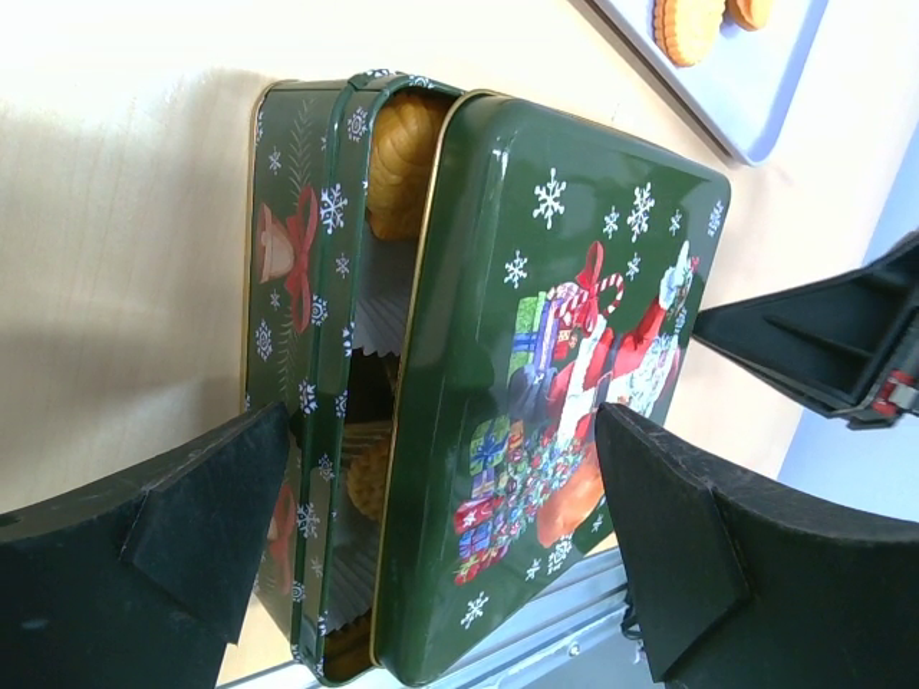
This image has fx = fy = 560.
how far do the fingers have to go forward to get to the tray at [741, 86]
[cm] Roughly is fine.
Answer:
24 cm
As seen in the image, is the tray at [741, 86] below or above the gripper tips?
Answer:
Above
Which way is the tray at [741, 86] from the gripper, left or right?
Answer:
Right
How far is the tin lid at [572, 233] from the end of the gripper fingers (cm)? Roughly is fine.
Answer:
6 cm
